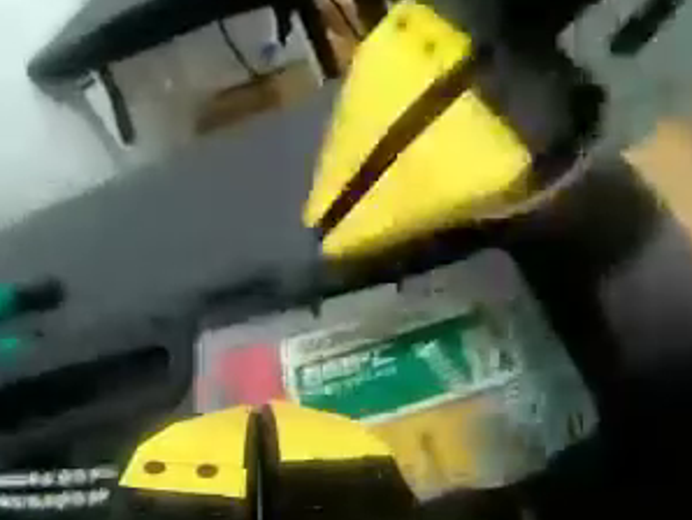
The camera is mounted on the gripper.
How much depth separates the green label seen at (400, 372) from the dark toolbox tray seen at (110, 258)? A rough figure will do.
0.13 m
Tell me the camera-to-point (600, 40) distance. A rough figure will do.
0.08 m
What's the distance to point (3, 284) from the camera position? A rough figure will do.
0.29 m
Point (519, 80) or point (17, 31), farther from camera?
point (17, 31)
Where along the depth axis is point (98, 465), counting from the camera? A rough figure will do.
0.15 m
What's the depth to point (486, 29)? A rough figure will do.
0.10 m
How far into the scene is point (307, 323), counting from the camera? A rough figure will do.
0.17 m
